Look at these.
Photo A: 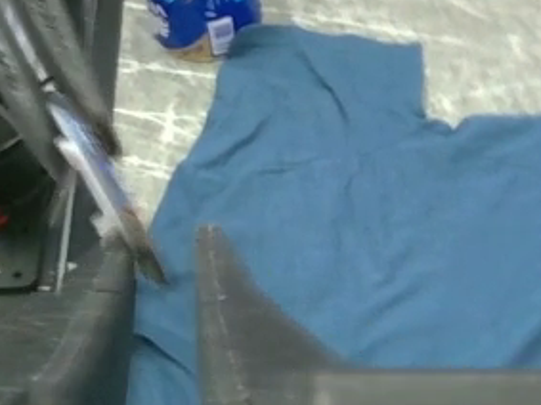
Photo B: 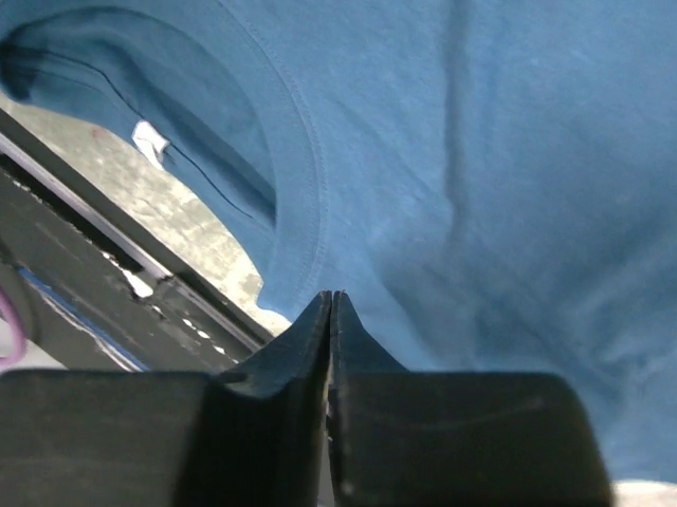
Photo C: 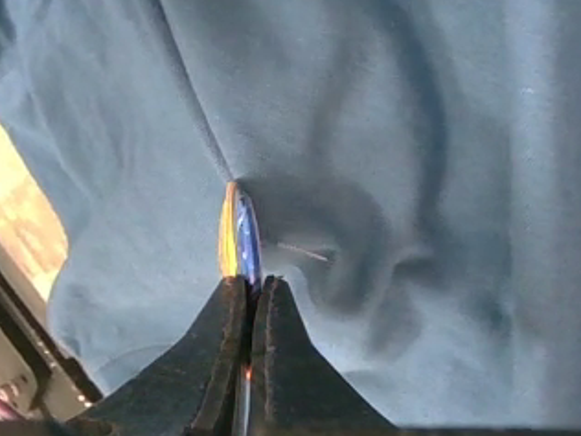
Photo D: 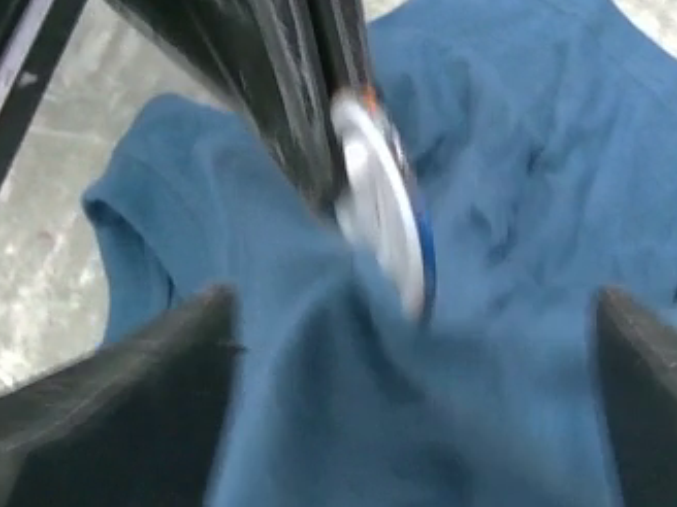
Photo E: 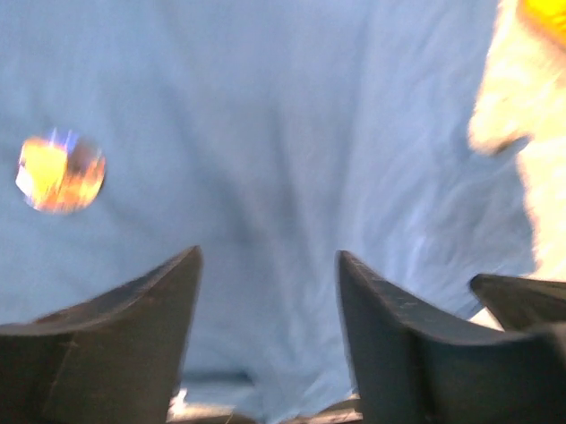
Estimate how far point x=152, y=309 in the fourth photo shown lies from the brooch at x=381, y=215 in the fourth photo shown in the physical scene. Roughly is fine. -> about 18 cm
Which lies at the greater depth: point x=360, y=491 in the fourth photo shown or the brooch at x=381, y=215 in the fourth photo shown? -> point x=360, y=491 in the fourth photo shown
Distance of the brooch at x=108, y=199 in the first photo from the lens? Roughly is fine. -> about 13 cm
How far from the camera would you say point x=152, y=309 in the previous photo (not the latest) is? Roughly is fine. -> about 31 cm
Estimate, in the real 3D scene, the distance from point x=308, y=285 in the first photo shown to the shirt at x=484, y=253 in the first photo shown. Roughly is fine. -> about 13 cm
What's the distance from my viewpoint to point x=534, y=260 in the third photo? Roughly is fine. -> about 16 cm
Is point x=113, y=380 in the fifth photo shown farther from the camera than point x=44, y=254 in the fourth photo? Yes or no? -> no
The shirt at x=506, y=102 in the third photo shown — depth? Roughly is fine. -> about 15 cm
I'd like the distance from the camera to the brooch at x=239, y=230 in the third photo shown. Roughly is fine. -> about 15 cm
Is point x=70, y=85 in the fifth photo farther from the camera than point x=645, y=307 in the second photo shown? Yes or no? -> yes
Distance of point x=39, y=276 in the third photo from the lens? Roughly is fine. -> about 36 cm
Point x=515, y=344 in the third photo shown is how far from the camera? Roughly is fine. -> about 18 cm
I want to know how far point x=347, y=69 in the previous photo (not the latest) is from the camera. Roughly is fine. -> about 15 cm
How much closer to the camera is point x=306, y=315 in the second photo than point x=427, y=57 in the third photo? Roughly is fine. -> 4 cm
